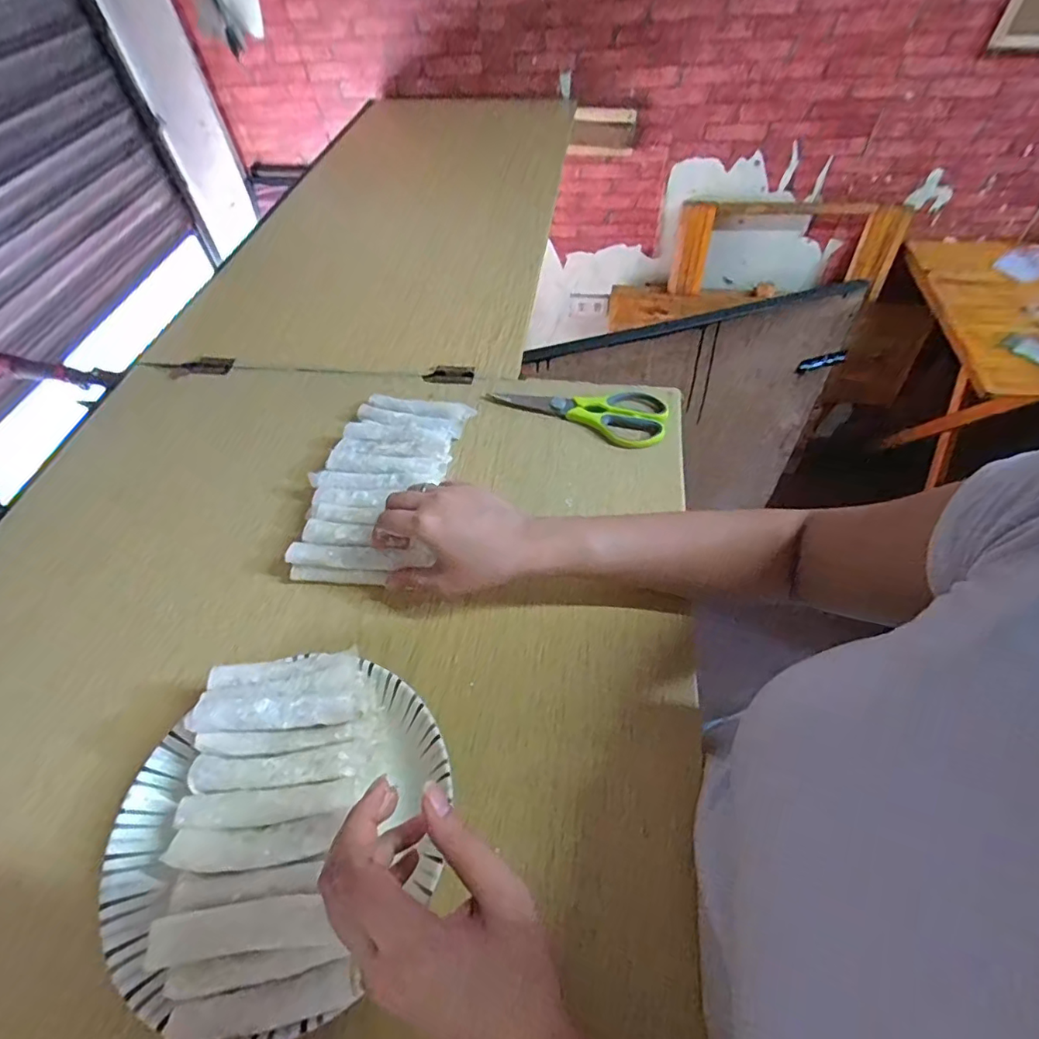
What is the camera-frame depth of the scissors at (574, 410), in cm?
60.2
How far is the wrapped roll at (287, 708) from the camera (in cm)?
36.0
